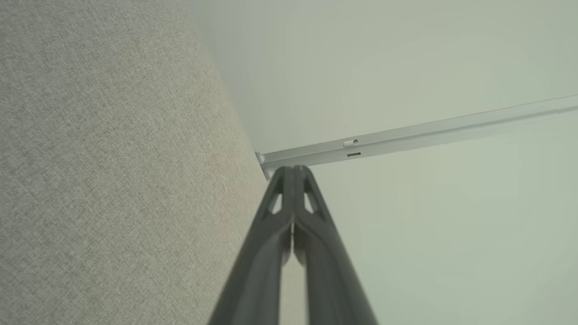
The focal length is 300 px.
the point at (320, 164) further from lens than the point at (175, 270)
Reply YES or NO.
=> YES
Estimate how far from the lens the point at (91, 74) is.
=> It's about 20.3 centimetres away.
Say how far the point at (553, 240) is from the point at (131, 289).
=> Looks like 101.0 centimetres.
Distance of the point at (553, 240) from the lens?
=> It's about 78.8 centimetres away.
Q: distance between the point at (266, 50) and the point at (320, 164)?
=> Roughly 31.1 centimetres in a straight line.
Depth reading at the point at (458, 215)?
=> About 79.2 centimetres from the camera.
